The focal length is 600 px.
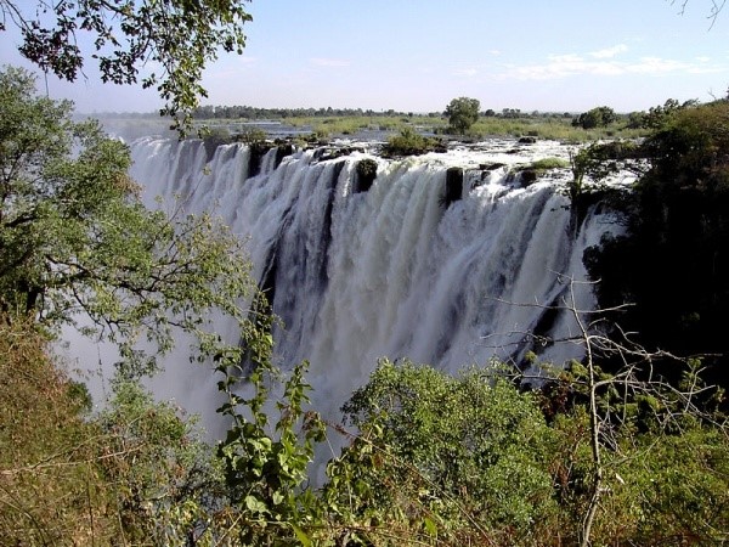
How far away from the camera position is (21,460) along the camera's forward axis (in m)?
5.89

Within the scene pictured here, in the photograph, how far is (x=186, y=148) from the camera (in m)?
33.8

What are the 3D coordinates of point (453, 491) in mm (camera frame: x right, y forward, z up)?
(1003, 6762, -2450)

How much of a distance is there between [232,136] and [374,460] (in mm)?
33273

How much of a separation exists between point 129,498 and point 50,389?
12.6 ft

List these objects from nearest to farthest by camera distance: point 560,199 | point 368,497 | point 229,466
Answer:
point 229,466
point 368,497
point 560,199

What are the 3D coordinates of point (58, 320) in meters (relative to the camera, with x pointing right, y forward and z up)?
(-4.75, 9.35, -0.73)

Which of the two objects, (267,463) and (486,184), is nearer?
(267,463)

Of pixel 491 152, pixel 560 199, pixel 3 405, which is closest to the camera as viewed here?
pixel 3 405

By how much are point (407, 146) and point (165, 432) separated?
18.5 m

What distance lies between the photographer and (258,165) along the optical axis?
26.5 m

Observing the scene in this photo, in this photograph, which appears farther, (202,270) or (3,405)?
(202,270)

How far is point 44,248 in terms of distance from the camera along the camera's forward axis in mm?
8234

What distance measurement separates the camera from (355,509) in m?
3.26

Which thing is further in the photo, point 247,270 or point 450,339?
point 450,339

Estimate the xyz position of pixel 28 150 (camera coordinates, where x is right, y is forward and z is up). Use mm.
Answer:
(-5529, 9906, 2030)

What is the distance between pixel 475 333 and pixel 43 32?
11254mm

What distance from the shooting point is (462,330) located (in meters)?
14.3

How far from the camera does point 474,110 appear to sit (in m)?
37.8

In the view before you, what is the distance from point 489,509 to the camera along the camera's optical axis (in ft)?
19.6

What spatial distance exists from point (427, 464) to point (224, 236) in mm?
5241

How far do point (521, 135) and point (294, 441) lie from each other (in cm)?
3304

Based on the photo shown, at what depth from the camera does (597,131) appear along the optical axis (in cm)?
3225
